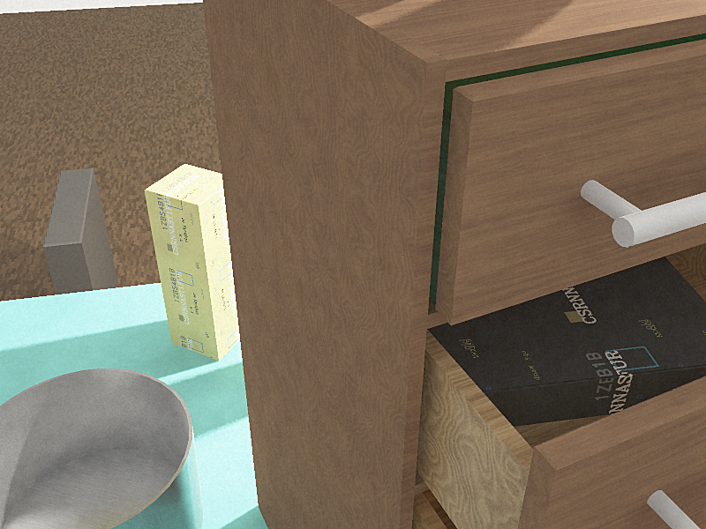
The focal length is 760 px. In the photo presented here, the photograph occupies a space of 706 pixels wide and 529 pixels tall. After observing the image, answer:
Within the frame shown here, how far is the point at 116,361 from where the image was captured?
92.8cm

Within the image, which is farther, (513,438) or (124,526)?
(124,526)

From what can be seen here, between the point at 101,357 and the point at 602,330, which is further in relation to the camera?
the point at 101,357

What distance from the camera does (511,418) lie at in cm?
39.4

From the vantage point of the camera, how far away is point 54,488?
76.6 centimetres

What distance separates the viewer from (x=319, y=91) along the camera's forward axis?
0.333 meters

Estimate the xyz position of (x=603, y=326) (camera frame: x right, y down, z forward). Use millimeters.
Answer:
(140, 35, 421)

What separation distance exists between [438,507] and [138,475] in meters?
0.408

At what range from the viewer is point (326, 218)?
36.6 centimetres

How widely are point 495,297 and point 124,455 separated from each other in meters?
0.611

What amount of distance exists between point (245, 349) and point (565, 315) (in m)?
0.282

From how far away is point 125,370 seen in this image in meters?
0.747

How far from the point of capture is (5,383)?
89.5 centimetres

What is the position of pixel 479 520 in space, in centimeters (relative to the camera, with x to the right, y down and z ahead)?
(5.5, 11.1, 32.6)

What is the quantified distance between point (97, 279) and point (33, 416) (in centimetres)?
120.1

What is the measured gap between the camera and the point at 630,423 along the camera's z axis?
273mm

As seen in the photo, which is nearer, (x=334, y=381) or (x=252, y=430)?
(x=334, y=381)
